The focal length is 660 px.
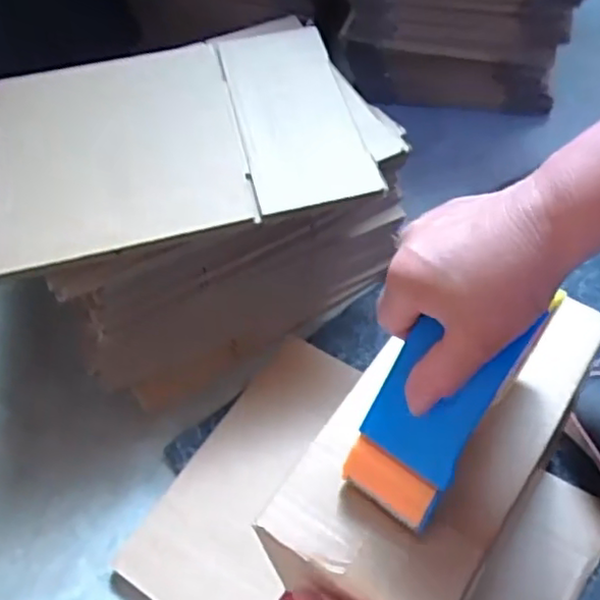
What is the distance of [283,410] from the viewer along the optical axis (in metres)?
0.699

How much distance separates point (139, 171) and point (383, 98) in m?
0.499

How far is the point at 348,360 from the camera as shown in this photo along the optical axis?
74.5 cm

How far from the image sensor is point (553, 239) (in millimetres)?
302

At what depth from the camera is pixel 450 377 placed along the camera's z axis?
1.108ft

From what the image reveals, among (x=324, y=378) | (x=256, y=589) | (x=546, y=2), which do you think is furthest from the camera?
(x=546, y=2)

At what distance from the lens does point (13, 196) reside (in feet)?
2.157

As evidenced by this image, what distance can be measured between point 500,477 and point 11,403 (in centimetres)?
56.8

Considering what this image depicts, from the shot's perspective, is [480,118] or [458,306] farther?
[480,118]

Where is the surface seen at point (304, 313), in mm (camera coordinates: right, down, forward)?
(5, 16, 798)

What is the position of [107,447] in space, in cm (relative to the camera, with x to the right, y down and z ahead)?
(-20.6, 15.9, 72.6)

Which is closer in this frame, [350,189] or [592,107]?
[350,189]

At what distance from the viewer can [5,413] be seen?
0.767 meters

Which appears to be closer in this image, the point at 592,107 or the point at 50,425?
the point at 50,425

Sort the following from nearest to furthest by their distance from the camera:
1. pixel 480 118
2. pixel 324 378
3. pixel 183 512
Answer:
1. pixel 183 512
2. pixel 324 378
3. pixel 480 118

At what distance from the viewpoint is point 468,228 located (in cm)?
32.7

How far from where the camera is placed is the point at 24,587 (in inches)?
25.82

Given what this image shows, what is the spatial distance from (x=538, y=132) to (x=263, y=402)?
23.79 inches

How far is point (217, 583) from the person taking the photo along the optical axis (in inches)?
23.42

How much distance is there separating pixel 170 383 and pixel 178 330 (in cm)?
6.1

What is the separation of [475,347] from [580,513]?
1.195ft

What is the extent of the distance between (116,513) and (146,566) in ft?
0.243

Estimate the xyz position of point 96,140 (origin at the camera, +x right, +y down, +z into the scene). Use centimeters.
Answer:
(-21.3, -16.8, 70.1)
